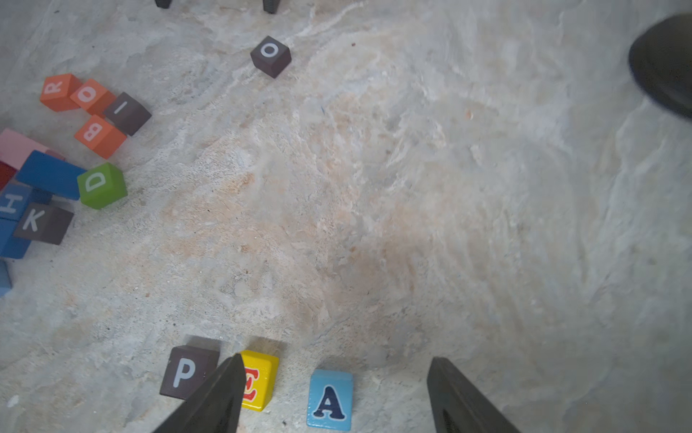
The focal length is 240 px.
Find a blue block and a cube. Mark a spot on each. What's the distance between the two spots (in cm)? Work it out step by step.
Blue block: pixel (330, 400), depth ≈ 16.1 cm
Cube: pixel (260, 364), depth ≈ 17.0 cm
Difference in the image plane ≈ 5.2 cm
Depth difference = 17.0 - 16.1 = 0.9 cm
Straight-line distance = √(difference in the image plane² + depth difference²) = √(5.2² + 0.9²) = 5.3 cm
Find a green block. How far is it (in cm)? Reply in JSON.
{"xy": [102, 182], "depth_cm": 22.5}
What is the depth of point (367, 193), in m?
0.223
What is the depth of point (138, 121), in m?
0.255
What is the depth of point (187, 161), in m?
0.245
